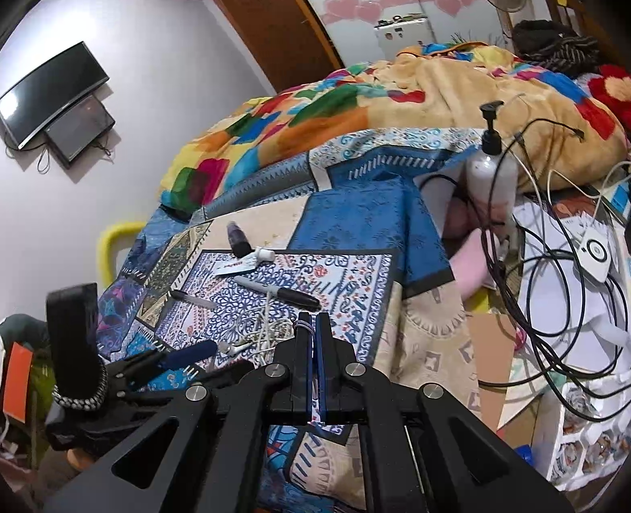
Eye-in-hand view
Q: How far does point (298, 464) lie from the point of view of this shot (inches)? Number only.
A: 5.5
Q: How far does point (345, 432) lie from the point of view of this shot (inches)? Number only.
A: 5.7
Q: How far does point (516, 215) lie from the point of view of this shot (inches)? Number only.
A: 10.1
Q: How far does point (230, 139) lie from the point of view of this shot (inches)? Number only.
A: 27.4
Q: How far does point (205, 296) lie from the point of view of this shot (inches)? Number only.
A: 12.4
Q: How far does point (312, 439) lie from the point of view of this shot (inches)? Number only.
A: 5.9
